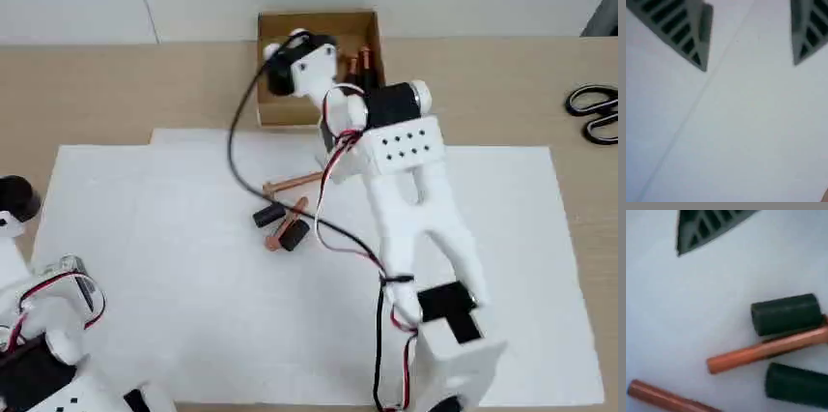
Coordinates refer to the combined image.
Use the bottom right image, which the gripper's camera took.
Tell me the distance from the camera to the hex-headed bolt at x=778, y=346.
a. 22.1 cm b. 2.5 cm c. 10.6 cm d. 5.1 cm
Answer: a.
Tell me how far into the scene the spot at x=660, y=218 sits, measured from the camera.
a. 11.6 cm b. 22.1 cm
Answer: b.
what is distance of the spot at x=707, y=399 to the camera
a. 11.0 cm b. 37.5 cm c. 25.0 cm d. 16.6 cm
Answer: c.
